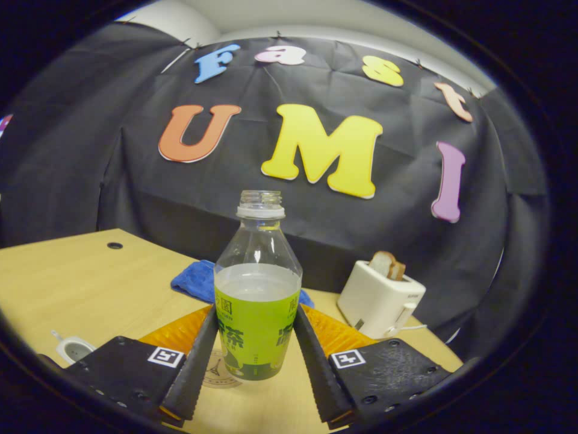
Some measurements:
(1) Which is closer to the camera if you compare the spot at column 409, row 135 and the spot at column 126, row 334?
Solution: the spot at column 126, row 334
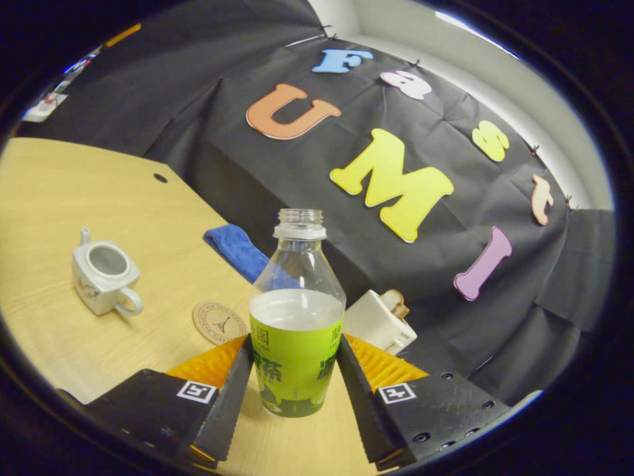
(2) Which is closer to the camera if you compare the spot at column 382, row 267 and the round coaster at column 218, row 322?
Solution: the round coaster at column 218, row 322
